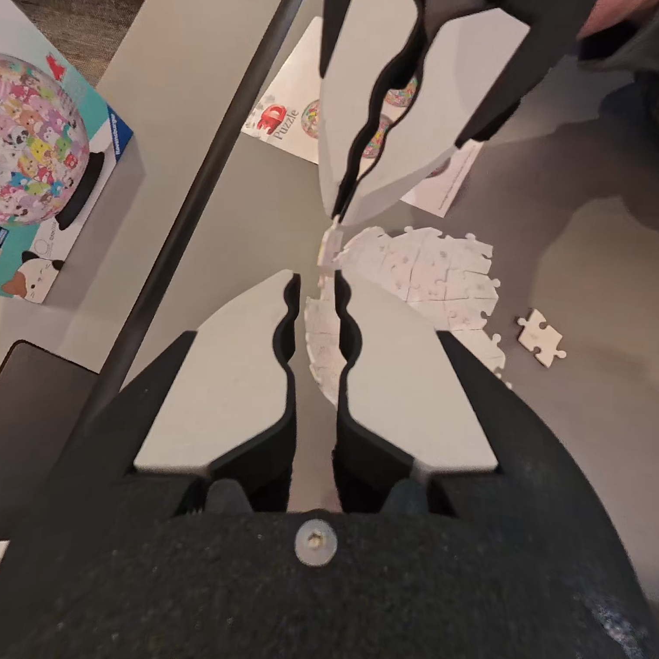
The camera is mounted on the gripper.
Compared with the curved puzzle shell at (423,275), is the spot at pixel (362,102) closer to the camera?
yes
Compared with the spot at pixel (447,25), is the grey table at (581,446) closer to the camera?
no
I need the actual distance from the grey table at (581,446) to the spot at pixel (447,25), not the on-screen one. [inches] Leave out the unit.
10.6
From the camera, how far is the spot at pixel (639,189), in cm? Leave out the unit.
27.4
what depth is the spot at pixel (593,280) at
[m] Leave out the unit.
0.269
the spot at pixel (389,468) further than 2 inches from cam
yes
